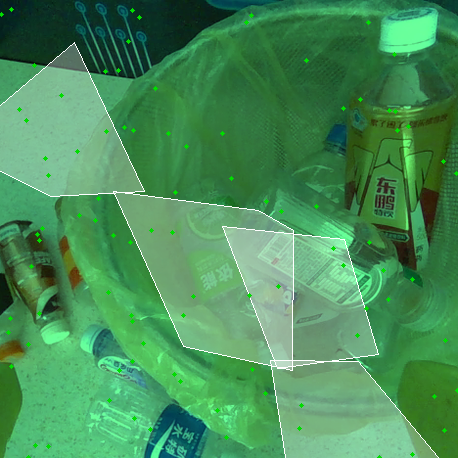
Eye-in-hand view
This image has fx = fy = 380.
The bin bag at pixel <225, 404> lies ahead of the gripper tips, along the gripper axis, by four centimetres.
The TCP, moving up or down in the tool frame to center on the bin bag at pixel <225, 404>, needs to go six centimetres down.
